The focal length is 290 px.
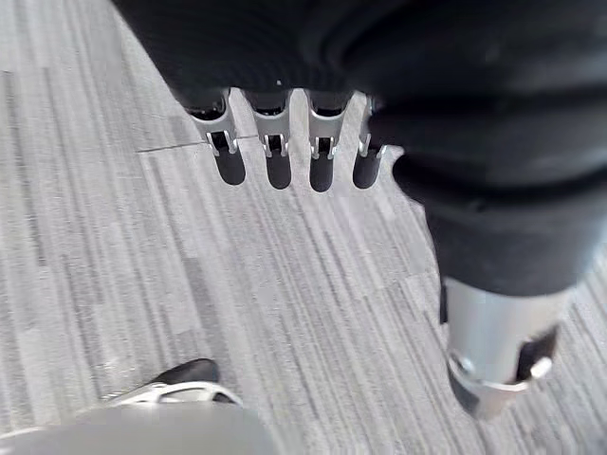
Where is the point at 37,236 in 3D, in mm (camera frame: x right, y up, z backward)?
(-478, -1, -499)

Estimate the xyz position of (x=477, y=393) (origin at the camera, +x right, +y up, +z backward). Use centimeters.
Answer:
(5.8, -5.6, -10.3)

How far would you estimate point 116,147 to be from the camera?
60.0cm

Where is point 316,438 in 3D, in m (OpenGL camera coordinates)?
(0.006, -0.383, -0.548)

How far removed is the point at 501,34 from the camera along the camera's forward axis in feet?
0.145

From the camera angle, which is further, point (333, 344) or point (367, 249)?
point (367, 249)

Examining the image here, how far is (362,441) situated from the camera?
1.886 ft

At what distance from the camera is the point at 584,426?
784 mm

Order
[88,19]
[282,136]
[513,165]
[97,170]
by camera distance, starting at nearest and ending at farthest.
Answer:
[513,165] < [282,136] < [97,170] < [88,19]

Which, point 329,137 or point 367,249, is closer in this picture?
point 329,137

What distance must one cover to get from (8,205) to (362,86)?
70.2cm

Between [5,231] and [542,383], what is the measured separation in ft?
4.058

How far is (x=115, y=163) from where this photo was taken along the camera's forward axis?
589 millimetres

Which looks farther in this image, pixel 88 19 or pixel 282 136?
pixel 88 19

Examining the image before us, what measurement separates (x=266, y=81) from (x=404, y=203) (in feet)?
2.583

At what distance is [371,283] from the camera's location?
693 millimetres

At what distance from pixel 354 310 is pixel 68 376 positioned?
1.715 feet

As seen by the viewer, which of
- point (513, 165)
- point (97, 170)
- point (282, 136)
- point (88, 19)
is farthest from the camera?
point (88, 19)

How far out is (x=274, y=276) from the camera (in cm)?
62.1

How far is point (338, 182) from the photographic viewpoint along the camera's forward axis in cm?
75.6

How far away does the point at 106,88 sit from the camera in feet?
2.078

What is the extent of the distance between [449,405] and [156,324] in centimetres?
64.7

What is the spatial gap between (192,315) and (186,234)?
0.161 meters
